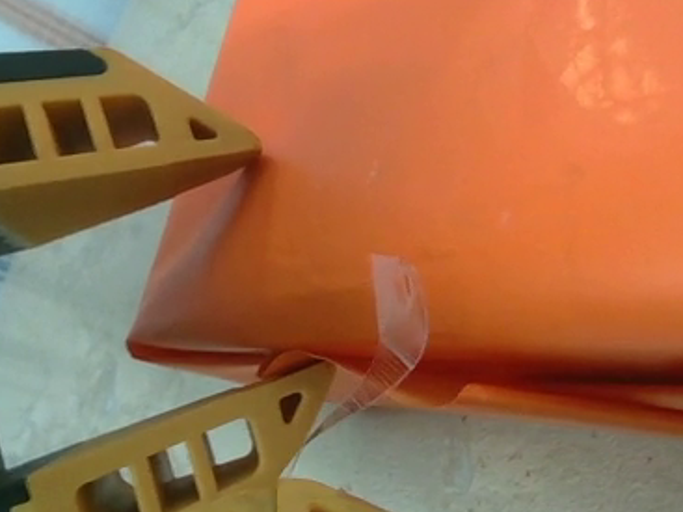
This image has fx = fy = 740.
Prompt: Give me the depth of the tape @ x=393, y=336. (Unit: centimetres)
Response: 10.8 centimetres

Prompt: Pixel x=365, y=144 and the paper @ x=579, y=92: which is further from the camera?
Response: pixel x=365, y=144

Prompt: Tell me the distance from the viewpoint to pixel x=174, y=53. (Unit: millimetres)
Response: 484 millimetres

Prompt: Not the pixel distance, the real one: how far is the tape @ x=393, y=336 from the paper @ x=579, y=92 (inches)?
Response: 1.6 inches

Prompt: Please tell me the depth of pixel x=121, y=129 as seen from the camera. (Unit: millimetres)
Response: 143 millimetres

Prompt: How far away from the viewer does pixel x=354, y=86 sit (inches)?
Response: 5.3 inches

